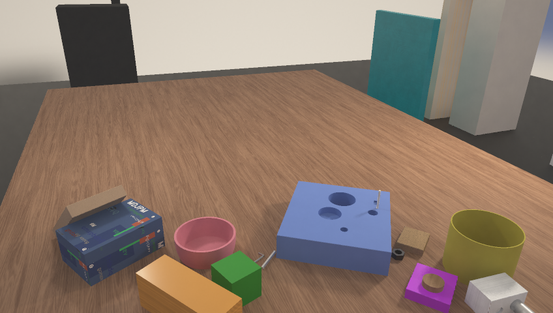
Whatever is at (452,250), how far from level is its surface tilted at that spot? 90 degrees
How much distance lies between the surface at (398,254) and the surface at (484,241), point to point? 0.157 metres
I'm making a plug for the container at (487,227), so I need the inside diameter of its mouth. 0.104 metres
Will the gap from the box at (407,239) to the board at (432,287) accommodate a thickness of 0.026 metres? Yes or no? Yes
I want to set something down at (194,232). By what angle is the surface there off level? 78 degrees
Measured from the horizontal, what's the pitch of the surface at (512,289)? 0 degrees
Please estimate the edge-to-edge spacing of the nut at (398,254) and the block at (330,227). 0.006 metres
